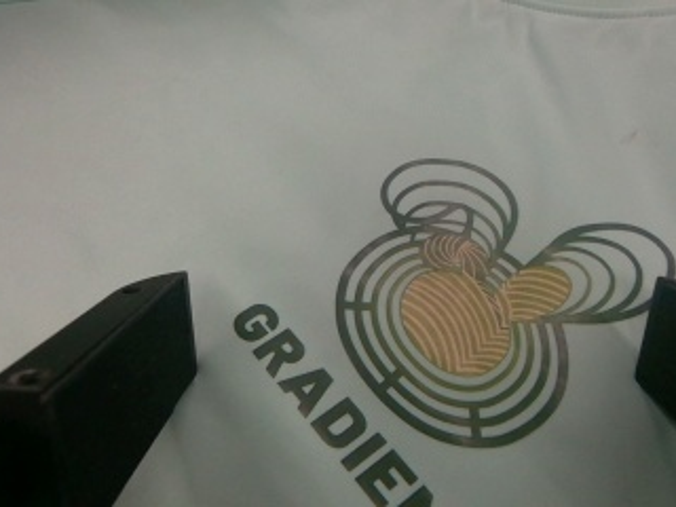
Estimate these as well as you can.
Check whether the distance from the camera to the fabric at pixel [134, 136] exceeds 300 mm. no
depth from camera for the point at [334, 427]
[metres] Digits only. 0.090
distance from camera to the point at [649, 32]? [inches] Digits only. 5.5
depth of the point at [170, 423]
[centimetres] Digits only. 9.2
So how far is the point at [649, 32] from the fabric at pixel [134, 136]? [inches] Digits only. 6.3
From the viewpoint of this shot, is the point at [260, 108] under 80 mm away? no
